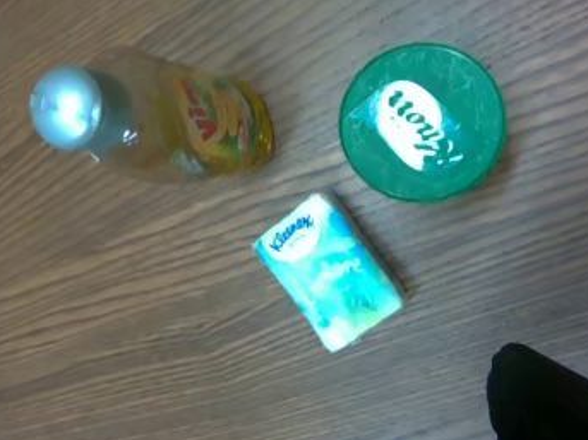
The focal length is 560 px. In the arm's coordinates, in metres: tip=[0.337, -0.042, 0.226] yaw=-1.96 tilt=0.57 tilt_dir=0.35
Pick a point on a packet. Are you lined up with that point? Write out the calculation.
Packet: pixel (314, 252)
Spot straight below the gripper: (392, 224)
Gap right in the picture ~ -0.037 m
Gap up in the picture ~ -0.014 m
Picture right, in the arm's axes = (cos(yaw), sin(yaw)) = (cos(-1.96), sin(-1.96)) = (-0.379, -0.925)
Picture up, in the arm's axes = (-sin(yaw), cos(yaw)) = (0.925, -0.379)
Move = gap right * picture right + gap up * picture up = -0.037 * (-0.379, -0.925) + (-0.014) * (0.925, -0.379) = (0.001, 0.040) m
New position = tip + move = (0.337, -0.042) + (0.001, 0.040) = (0.338, -0.002) m
Distance to move = sqrt(0.001**2 + 0.040**2) = 0.040 m
Lined up (within 0.02 m)? 0.040 >= 0.02, so no
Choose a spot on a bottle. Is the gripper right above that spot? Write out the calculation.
Bottle: pixel (168, 120)
Spot straight below the gripper: (392, 224)
Gap right in the picture ~ -0.076 m
Gap up in the picture ~ 0.051 m
Picture right, in the arm's axes = (cos(yaw), sin(yaw)) = (cos(-1.96), sin(-1.96)) = (-0.379, -0.925)
Picture up, in the arm's axes = (-sin(yaw), cos(yaw)) = (0.925, -0.379)
Move = gap right * picture right + gap up * picture up = -0.076 * (-0.379, -0.925) + 0.051 * (0.925, -0.379) = (0.076, 0.051) m
New position = tip + move = (0.337, -0.042) + (0.076, 0.051) = (0.413, 0.009) m
Distance to move = sqrt(0.076**2 + 0.051**2) = 0.092 m
Lined up (within 0.02 m)? 0.092 >= 0.02, so no
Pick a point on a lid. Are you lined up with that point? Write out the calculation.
Lid: pixel (424, 112)
Spot straight below the gripper: (392, 224)
Gap right in the picture ~ 0.022 m
Gap up in the picture ~ 0.055 m
Picture right, in the arm's axes = (cos(yaw), sin(yaw)) = (cos(-1.96), sin(-1.96)) = (-0.379, -0.925)
Picture up, in the arm's axes = (-sin(yaw), cos(yaw)) = (0.925, -0.379)
Move = gap right * picture right + gap up * picture up = 0.022 * (-0.379, -0.925) + 0.055 * (0.925, -0.379) = (0.043, -0.041) m
New position = tip + move = (0.337, -0.042) + (0.043, -0.041) = (0.380, -0.083) m
Distance to move = sqrt(0.043**2 + (-0.041)**2) = 0.059 m
Lined up (within 0.02 m)? 0.059 >= 0.02, so no
